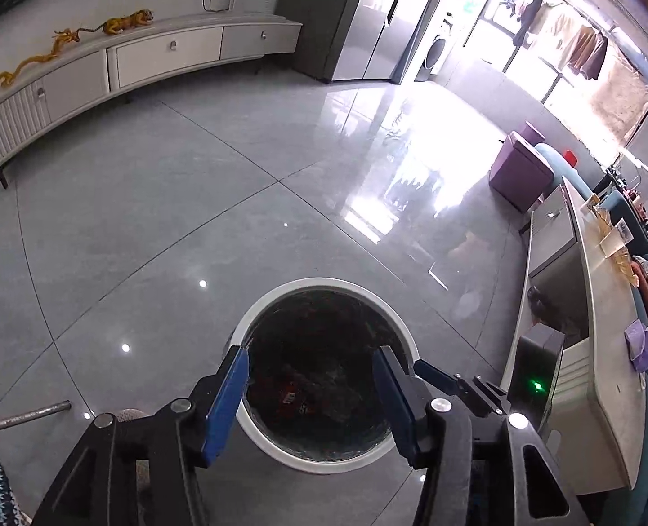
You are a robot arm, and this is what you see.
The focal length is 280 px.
### Which lies at the greater depth: pixel (379, 262) or pixel (277, 142)?
Pixel (277, 142).

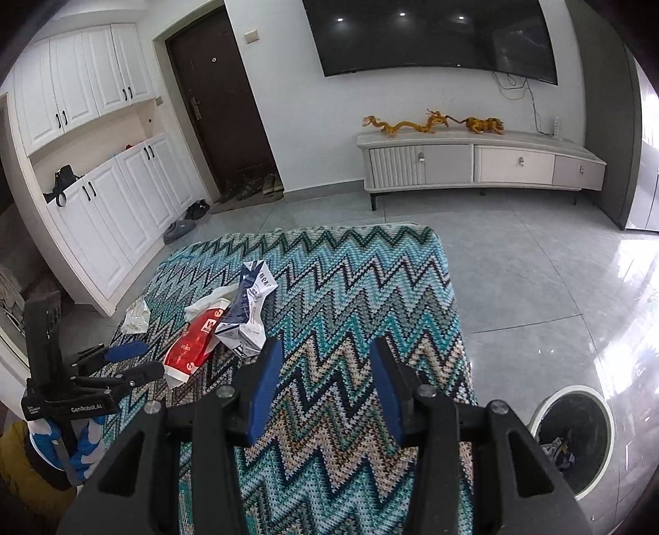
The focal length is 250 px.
### Which lies at the greater depth: pixel (470, 145) or pixel (234, 356)?
Pixel (470, 145).

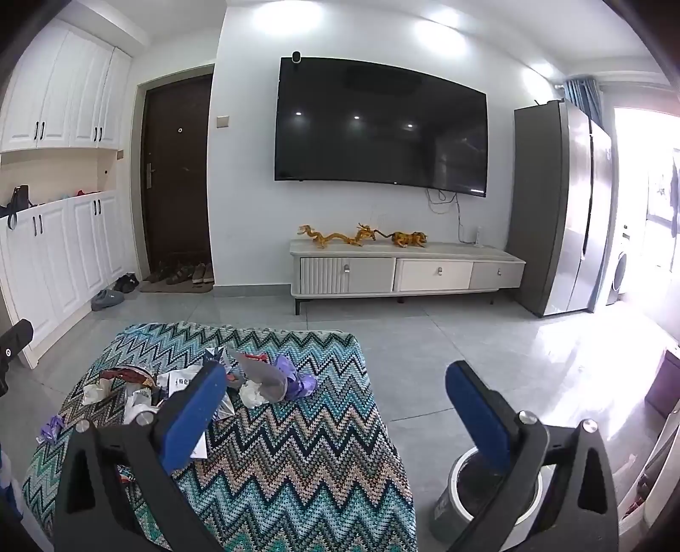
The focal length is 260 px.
### Which lies at the greater depth: pixel (399, 450) or pixel (304, 209)?
Pixel (304, 209).

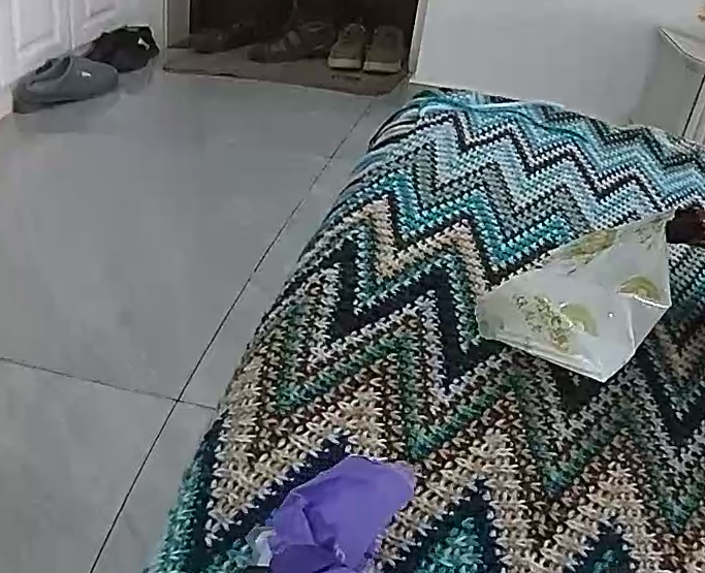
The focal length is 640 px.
### Which lies at the greater depth: pixel (483, 510) or pixel (322, 183)?
Pixel (322, 183).

